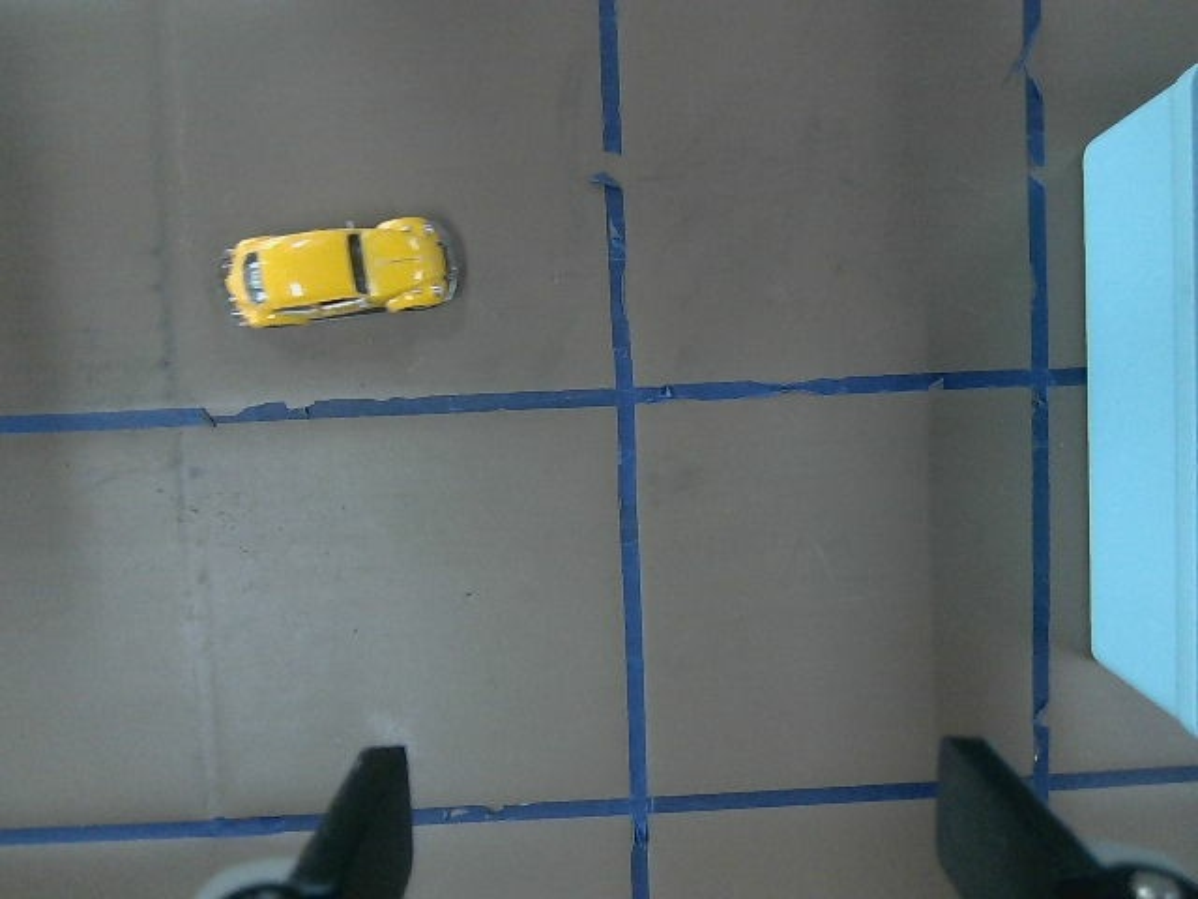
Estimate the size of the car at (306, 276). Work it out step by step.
Real size ≈ 12.5 cm
Edges: (225, 287), (453, 257)
Size in pixels = √((453 − 225)² + (287 − 257)²) = 230 px
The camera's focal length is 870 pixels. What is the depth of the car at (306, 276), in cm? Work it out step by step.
Depth = focal length × real size ÷ size in pixels = 870 × 12.5 ÷ 230 = 47.3 cm
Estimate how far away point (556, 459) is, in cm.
49.3
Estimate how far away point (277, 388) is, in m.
0.487
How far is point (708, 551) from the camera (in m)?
0.498
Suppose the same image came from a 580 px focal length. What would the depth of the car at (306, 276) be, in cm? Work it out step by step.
Depth = focal length × real size ÷ size in pixels = 580 × 12.5 ÷ 230 = 31.5 cm
